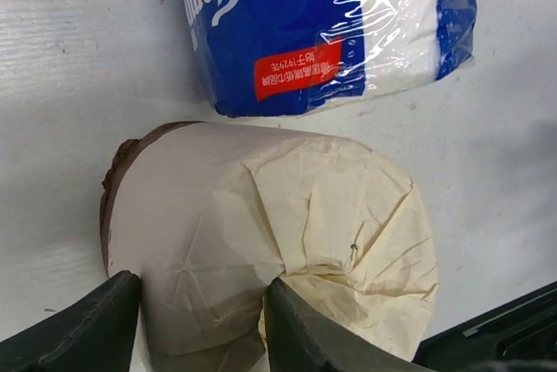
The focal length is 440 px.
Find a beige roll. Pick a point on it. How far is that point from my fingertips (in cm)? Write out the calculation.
Where the fingertips would meet: at (199, 283), depth ≈ 14.9 cm
Beige roll: at (242, 205), depth ≈ 12.7 cm
Forward = object depth - fingertip depth = 12.7 - 14.9 = -2.2 cm
Right of the fingertips ≈ 1.3 cm
Down from the fingertips ≈ -2.5 cm
Straight-line distance = sqrt(forward^2 + right^2 + down^2) = sqrt((-2.2)^2 + 1.3^2 + (-2.5)^2) = 3.6 cm
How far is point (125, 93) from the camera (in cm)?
20.7
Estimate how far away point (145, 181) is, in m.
0.161
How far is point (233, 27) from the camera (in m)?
0.151
